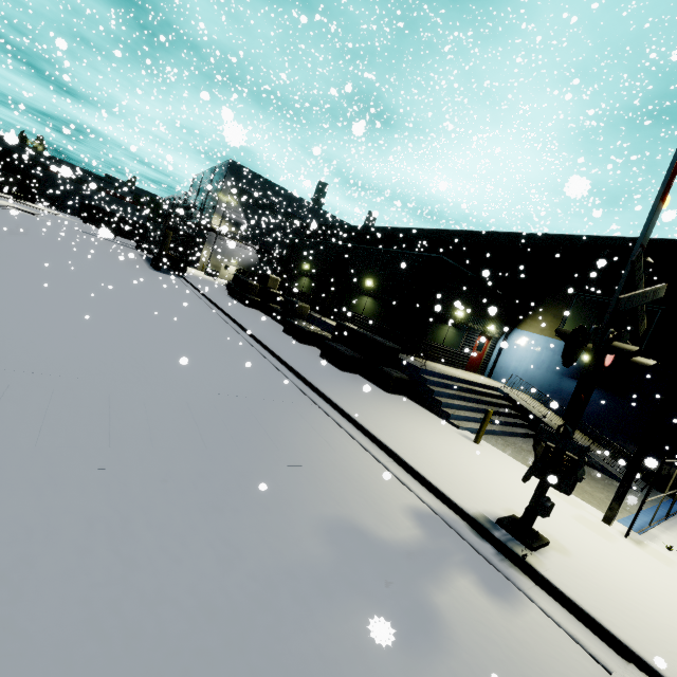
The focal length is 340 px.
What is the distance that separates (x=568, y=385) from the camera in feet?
60.1

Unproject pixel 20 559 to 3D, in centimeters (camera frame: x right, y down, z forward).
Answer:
(-285, 198, 304)

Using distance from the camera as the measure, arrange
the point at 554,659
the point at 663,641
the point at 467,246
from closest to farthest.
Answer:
1. the point at 554,659
2. the point at 663,641
3. the point at 467,246

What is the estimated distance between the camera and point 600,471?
45.2 feet

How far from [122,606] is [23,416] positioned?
3.53m

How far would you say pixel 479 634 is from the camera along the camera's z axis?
158 inches

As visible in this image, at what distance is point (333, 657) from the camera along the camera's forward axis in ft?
10.4

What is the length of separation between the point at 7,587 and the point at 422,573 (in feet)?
14.7

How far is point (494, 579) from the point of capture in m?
5.10

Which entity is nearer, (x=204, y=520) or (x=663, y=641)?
(x=204, y=520)

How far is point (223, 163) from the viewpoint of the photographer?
153 feet

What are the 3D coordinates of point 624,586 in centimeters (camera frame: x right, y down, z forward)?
(480, 417, 568)

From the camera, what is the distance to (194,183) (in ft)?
203

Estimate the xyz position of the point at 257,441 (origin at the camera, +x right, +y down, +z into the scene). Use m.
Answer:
(-1.58, 2.02, 6.62)

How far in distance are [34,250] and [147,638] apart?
2280 cm

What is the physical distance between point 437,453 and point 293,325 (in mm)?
11806

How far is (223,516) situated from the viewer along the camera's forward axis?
172 inches

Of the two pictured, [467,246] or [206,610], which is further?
[467,246]

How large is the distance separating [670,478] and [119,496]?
65.4ft

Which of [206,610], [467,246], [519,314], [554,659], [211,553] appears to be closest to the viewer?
[206,610]

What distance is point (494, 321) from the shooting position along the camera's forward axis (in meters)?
20.5

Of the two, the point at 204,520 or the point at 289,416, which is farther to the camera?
the point at 289,416

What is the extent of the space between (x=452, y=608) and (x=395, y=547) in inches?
39.6
